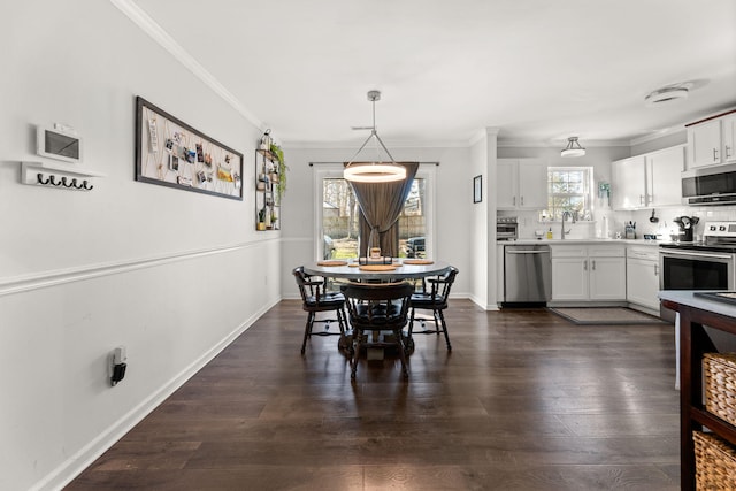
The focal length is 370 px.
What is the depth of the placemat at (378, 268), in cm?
323.9
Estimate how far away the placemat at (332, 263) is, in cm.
364.8
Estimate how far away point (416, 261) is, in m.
3.81
